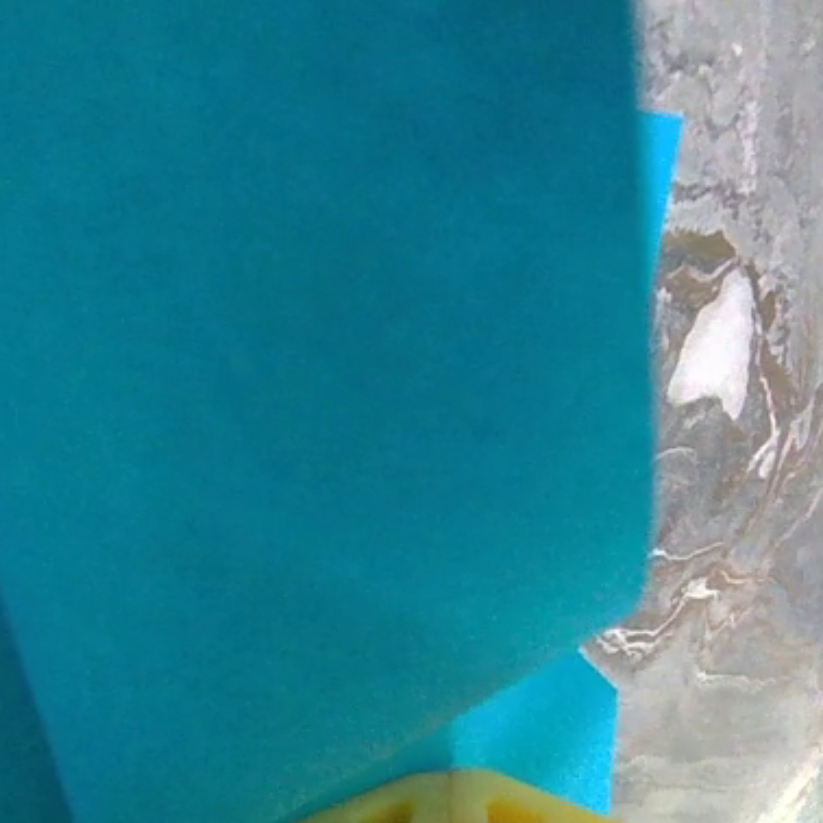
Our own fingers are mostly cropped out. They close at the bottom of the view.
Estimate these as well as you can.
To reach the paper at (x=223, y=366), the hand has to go left.
